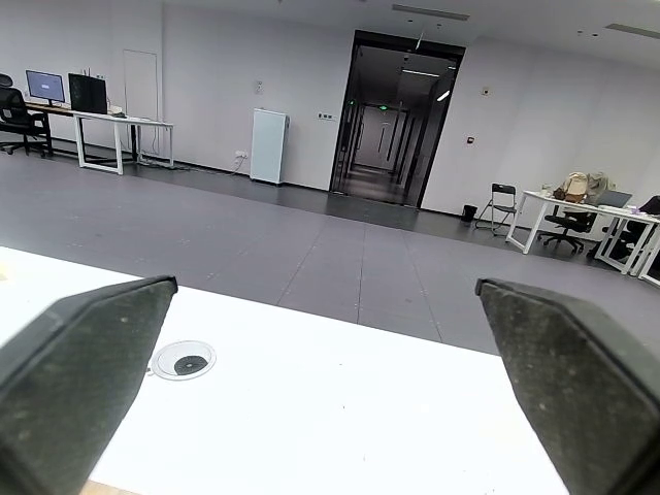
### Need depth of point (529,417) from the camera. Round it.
3 inches

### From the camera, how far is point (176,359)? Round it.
13 inches

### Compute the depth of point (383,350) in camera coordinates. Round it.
16 inches

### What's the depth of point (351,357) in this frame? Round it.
15 inches

